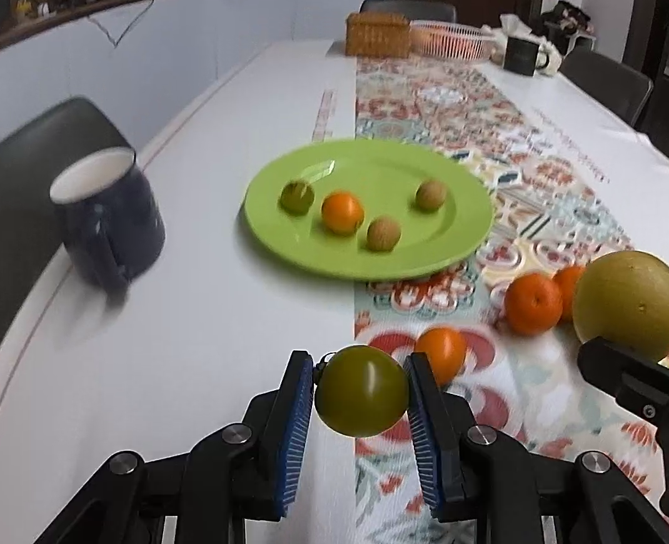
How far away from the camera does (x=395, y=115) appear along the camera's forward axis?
0.528 meters

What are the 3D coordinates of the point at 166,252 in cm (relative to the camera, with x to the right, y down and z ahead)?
(-14.7, -1.7, 31.4)

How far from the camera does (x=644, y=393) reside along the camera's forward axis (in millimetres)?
90

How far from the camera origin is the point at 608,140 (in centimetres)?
52.1

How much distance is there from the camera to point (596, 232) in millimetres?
325

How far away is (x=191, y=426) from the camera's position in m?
0.200

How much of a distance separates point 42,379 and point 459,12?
2608 mm

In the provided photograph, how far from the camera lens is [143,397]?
212mm

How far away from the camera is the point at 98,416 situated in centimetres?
20.0

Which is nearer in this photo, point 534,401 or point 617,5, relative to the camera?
point 534,401

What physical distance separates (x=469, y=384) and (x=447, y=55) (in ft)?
3.032

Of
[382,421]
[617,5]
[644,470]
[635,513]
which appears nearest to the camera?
[635,513]

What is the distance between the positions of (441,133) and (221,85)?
47.1 centimetres

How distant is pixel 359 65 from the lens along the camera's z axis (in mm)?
767

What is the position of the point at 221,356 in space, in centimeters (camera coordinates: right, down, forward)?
(-7.3, 5.4, 23.6)

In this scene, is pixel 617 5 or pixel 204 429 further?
pixel 617 5

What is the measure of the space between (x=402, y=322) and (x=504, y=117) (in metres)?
0.473

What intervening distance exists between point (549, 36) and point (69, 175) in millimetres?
2440

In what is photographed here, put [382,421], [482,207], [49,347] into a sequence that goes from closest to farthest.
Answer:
1. [382,421]
2. [49,347]
3. [482,207]

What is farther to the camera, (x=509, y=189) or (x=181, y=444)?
(x=509, y=189)

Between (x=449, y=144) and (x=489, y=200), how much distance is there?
6.60 inches

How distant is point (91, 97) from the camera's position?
35.19 inches

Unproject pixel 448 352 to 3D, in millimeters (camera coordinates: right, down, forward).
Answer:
(63, 45, 205)
